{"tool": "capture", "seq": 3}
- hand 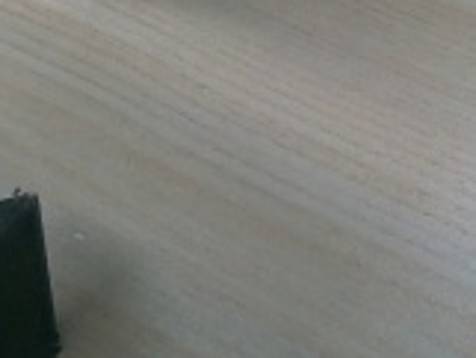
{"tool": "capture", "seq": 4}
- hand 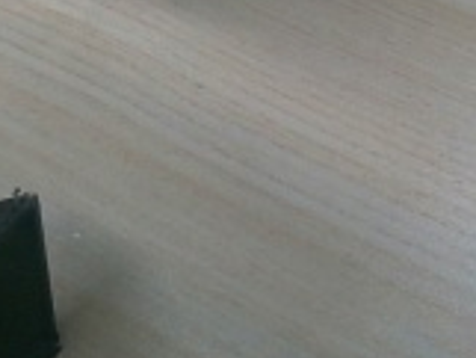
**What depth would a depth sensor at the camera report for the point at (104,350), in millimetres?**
100 millimetres.

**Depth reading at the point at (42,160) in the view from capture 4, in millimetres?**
Roughly 116 millimetres.

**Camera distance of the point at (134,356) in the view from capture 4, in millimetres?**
99 millimetres from the camera.

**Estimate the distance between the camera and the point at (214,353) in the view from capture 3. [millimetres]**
Maybe 98 millimetres.

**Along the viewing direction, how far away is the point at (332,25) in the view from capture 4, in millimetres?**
Looks like 123 millimetres.

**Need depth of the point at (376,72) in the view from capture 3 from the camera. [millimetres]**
Close to 117 millimetres.

